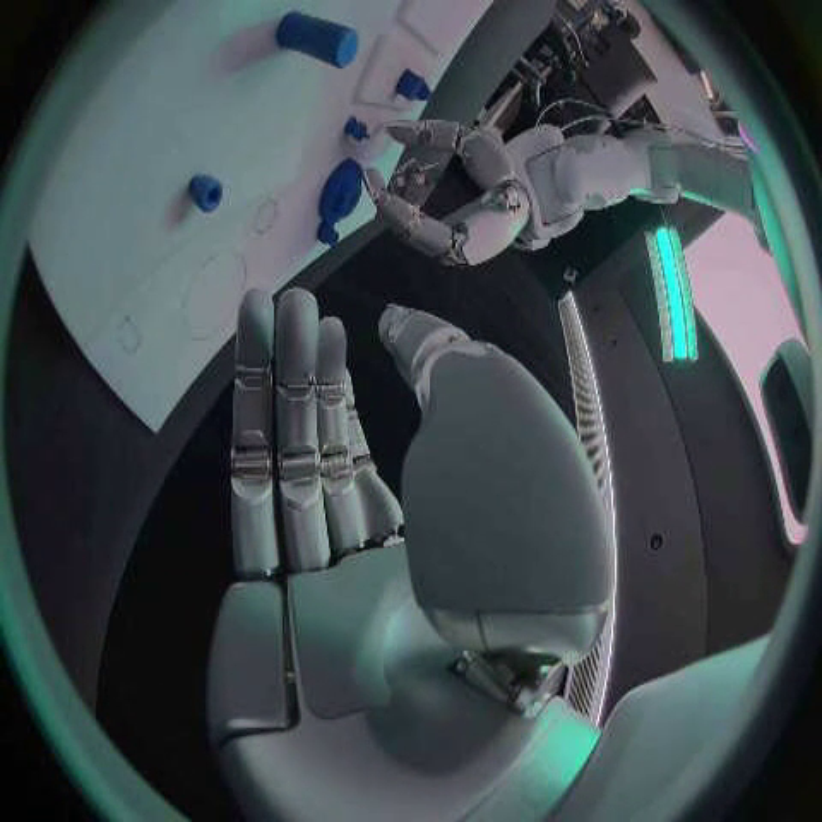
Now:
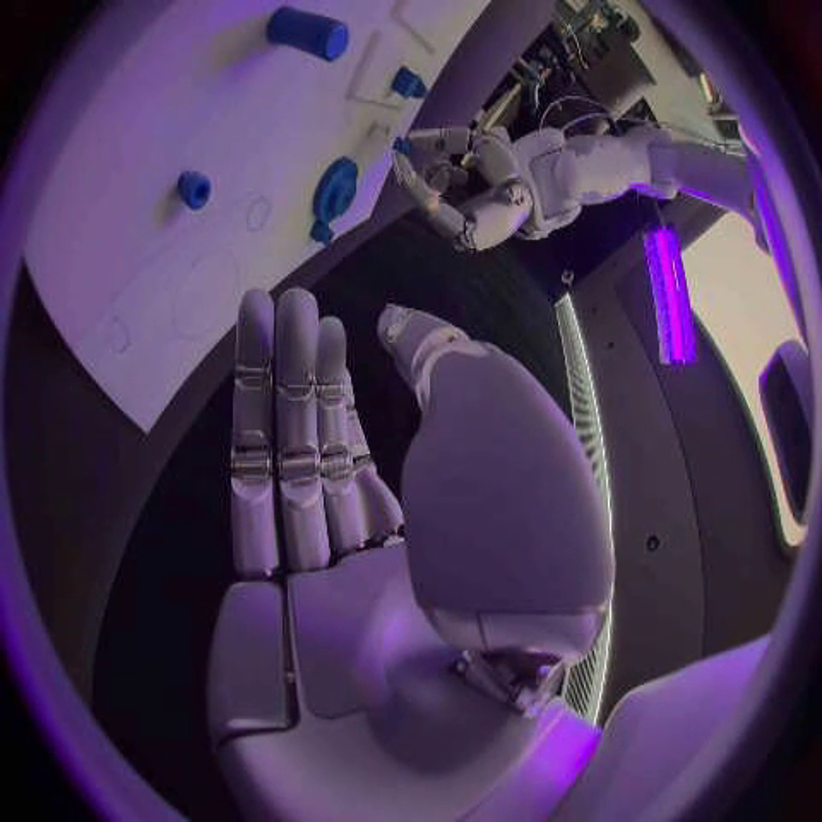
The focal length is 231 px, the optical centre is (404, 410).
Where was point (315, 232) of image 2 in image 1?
[321, 233]
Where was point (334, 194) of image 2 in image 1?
[339, 196]
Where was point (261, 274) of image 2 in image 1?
[268, 276]
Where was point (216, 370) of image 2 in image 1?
[225, 370]
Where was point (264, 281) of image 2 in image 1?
[271, 282]
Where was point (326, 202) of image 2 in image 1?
[331, 204]
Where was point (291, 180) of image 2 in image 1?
[298, 183]
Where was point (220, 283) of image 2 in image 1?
[228, 284]
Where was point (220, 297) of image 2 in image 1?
[228, 298]
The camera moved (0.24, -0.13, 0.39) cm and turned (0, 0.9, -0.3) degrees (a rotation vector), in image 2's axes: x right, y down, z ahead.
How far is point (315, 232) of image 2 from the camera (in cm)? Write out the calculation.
Match in image 1: (321, 233)
Lens distortion: too large to triangulate
Depth by eye ≈ 21.3 cm
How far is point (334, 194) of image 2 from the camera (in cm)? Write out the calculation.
Match in image 1: (339, 196)
Lens distortion: too large to triangulate
Depth by eye ≈ 18.6 cm
